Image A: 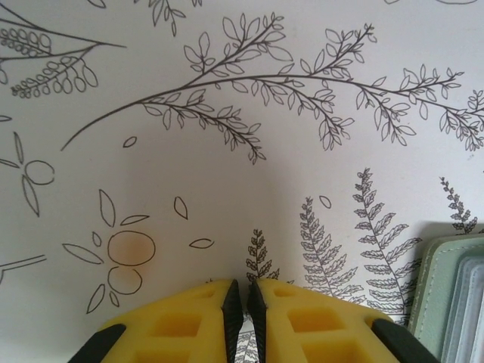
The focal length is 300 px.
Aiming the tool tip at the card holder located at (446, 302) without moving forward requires 7 cm right and 1 cm down.
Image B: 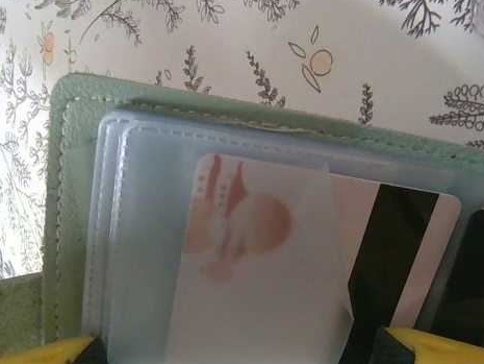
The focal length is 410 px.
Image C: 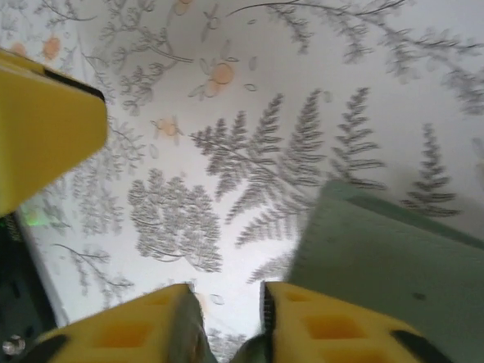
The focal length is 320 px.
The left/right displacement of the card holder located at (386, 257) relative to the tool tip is 6 cm right.
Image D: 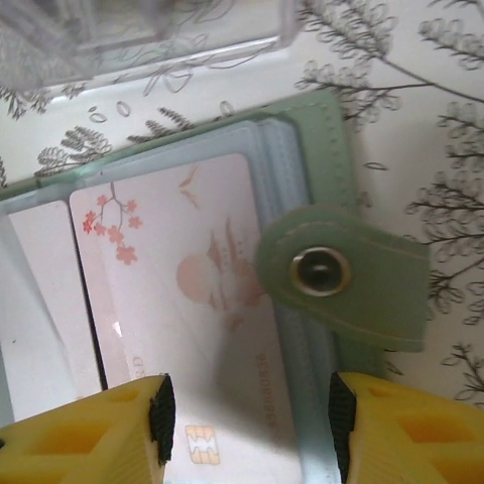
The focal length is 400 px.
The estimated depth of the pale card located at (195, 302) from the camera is 10 cm.
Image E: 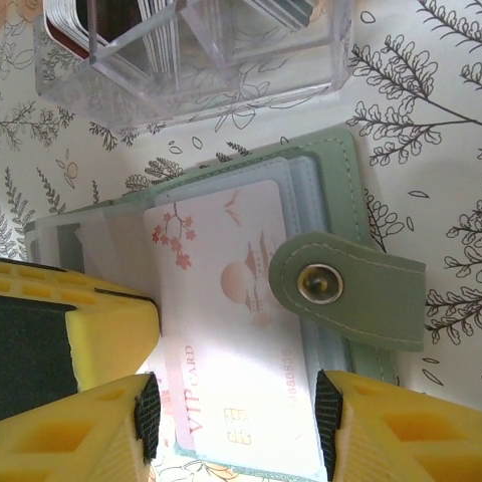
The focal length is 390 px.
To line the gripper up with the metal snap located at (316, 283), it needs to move 2 cm right.
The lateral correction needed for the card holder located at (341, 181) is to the right.
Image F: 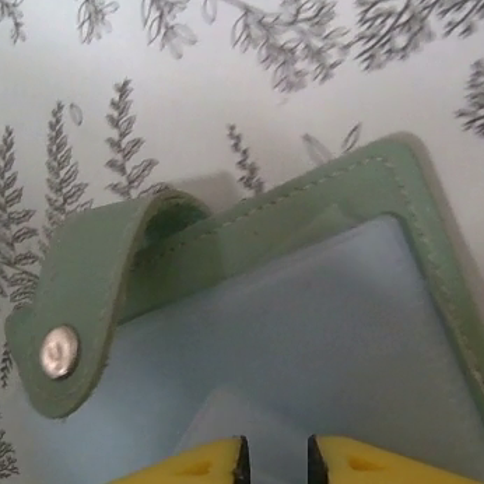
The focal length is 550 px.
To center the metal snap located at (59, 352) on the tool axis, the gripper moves 4 cm left and 1 cm up.
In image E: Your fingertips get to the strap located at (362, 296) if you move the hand 3 cm right, 1 cm up and 2 cm forward.
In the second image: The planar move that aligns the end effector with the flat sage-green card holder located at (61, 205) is 3 cm left and 4 cm up.
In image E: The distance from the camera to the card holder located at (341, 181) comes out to 11 cm.
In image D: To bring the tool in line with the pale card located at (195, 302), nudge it left.
